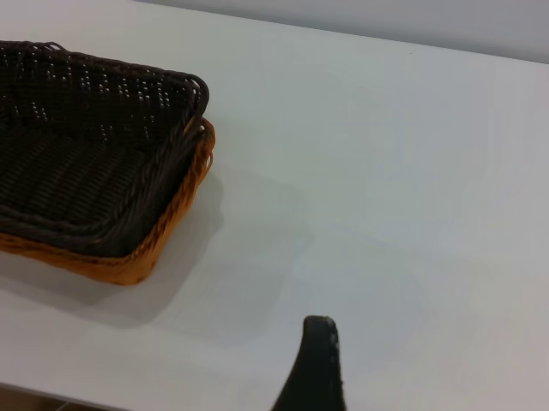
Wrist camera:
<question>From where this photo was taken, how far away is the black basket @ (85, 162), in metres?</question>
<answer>That's 0.592m.</answer>
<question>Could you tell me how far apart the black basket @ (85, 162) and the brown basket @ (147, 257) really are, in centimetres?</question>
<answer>My estimate is 18.0cm.</answer>
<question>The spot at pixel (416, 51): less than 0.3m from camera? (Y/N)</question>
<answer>N.</answer>
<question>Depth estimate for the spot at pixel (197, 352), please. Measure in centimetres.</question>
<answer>47.9cm.</answer>
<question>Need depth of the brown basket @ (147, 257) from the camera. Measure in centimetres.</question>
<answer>Somewhere near 47.5cm.</answer>
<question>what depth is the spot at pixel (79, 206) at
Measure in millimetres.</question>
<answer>Maybe 557mm.</answer>
